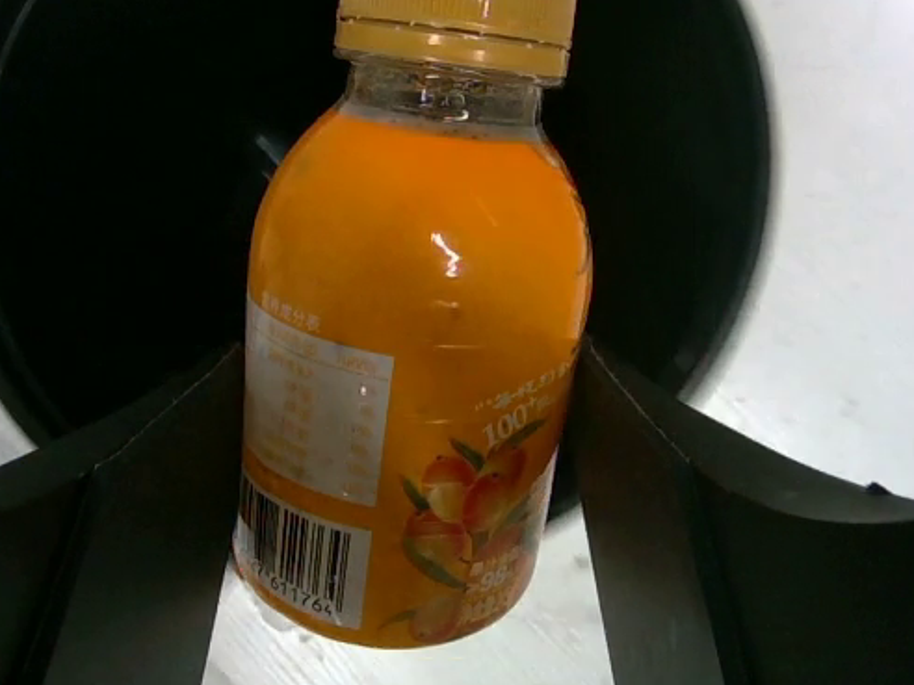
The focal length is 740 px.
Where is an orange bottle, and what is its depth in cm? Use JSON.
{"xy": [418, 279], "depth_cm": 10.7}
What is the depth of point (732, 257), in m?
0.199
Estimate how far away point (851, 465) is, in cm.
43.9
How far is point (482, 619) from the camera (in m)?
0.126
